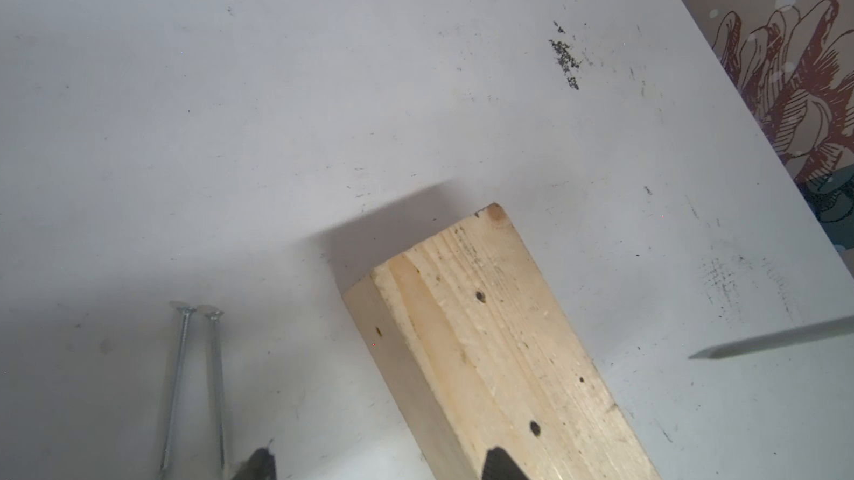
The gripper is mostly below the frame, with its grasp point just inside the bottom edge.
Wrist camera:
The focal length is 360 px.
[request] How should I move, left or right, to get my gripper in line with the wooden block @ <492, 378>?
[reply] right
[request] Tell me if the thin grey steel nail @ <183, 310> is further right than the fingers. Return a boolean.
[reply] False
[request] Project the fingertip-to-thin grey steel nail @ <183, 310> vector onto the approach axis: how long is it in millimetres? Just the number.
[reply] 59
